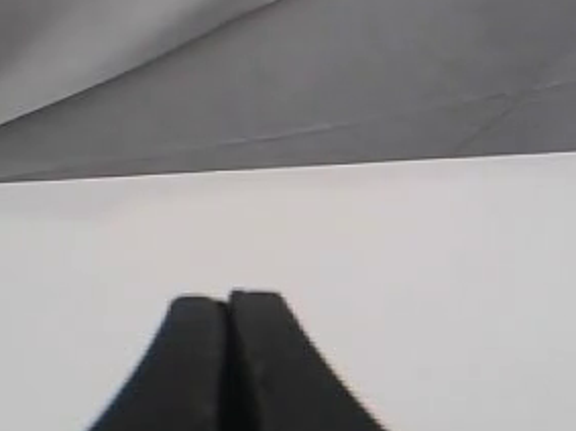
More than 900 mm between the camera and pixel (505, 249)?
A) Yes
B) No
B
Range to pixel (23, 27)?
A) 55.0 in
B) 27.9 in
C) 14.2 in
B
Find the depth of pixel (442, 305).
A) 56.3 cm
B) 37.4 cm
B
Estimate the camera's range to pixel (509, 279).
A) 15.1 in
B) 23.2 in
A
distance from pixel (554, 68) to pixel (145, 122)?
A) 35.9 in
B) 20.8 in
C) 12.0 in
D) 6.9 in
C
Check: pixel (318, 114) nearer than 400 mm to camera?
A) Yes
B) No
B
